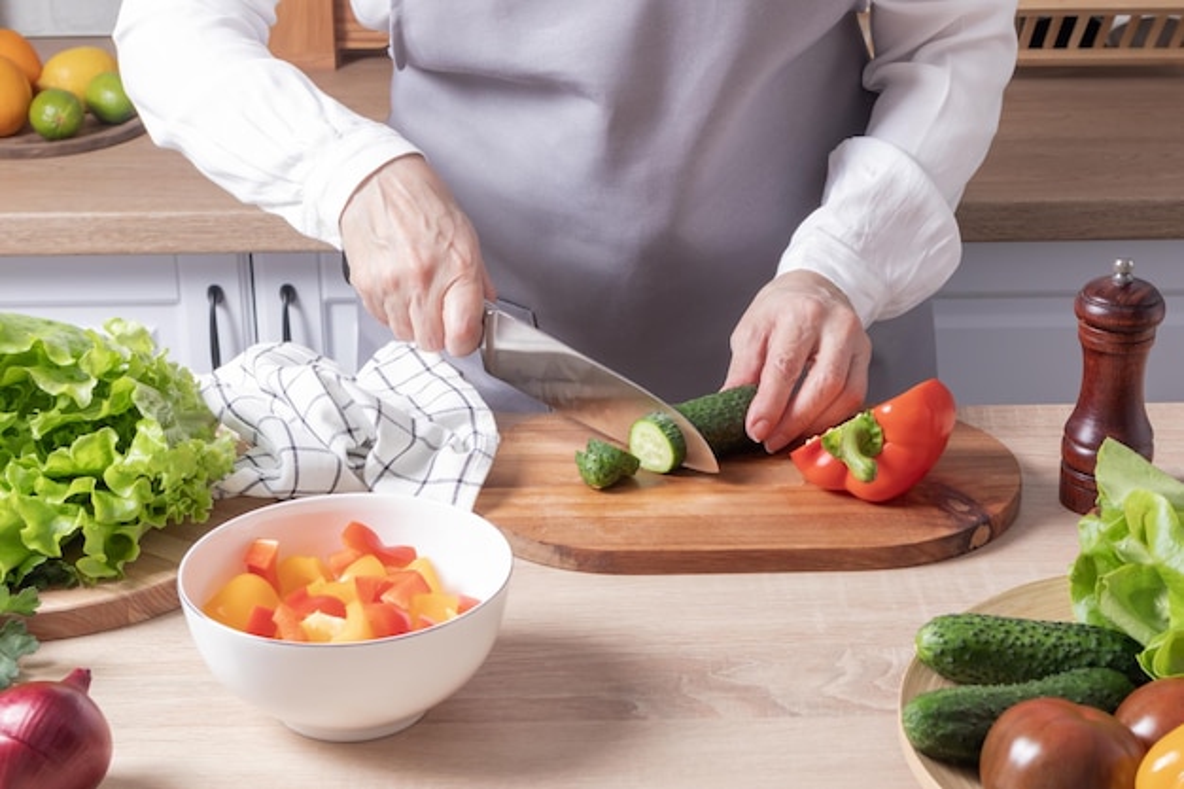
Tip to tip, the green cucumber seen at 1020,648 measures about 0.11 m.
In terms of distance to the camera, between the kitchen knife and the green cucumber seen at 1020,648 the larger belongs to the kitchen knife.
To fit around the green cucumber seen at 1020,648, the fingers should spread 0.03 m.
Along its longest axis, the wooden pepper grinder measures 0.15 m.
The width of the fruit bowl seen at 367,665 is 0.15 m.
